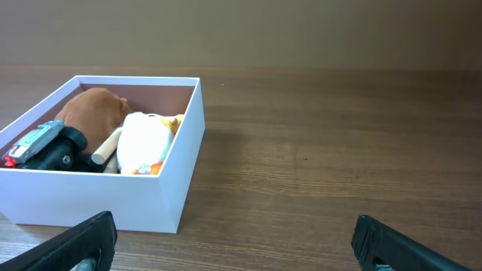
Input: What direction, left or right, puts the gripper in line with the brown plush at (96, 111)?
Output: left
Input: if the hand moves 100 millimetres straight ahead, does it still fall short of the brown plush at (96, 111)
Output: yep
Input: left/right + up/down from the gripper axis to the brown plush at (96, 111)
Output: left: 182 millimetres, down: 30 millimetres
